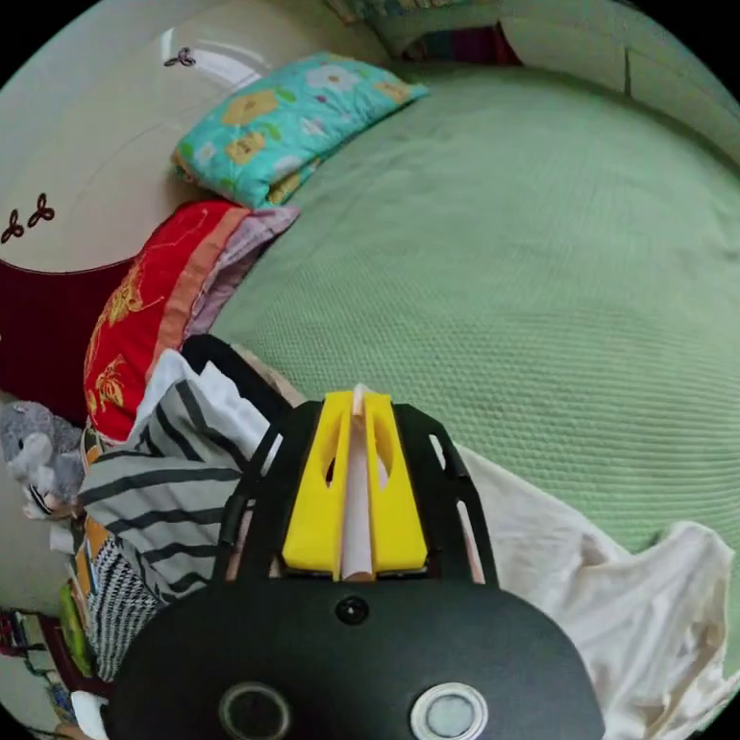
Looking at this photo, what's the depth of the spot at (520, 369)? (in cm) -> 22.8 cm.
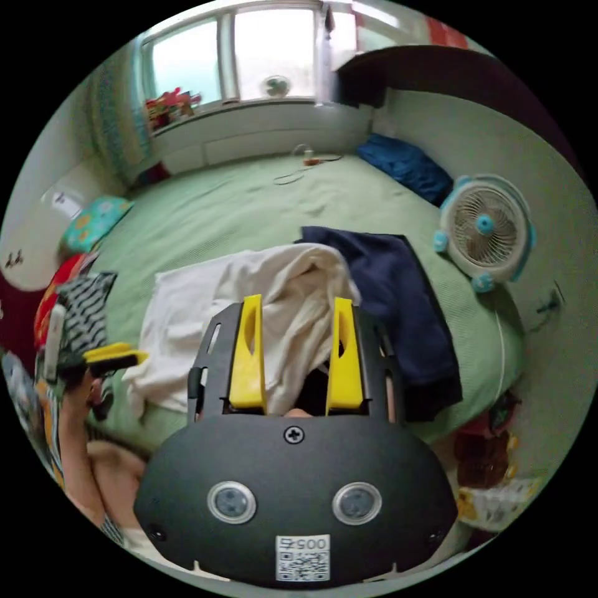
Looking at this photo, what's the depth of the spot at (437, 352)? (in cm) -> 24.2 cm.
